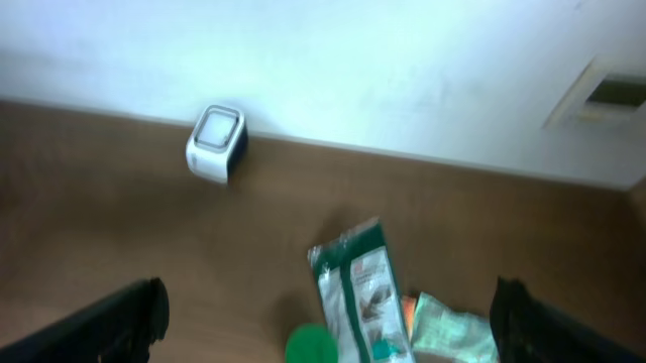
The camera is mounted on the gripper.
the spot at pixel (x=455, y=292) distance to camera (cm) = 53
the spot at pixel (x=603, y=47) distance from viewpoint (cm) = 47
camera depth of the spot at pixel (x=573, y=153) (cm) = 62
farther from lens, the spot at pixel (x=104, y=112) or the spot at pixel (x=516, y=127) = spot at pixel (x=104, y=112)
